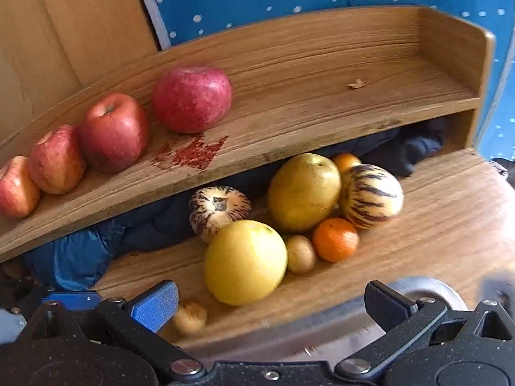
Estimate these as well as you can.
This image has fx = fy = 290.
Operator: Please work out how wide the large yellow citrus at 245,263 is. (in centimeters) Round it.
Robot: Approx. 6 cm
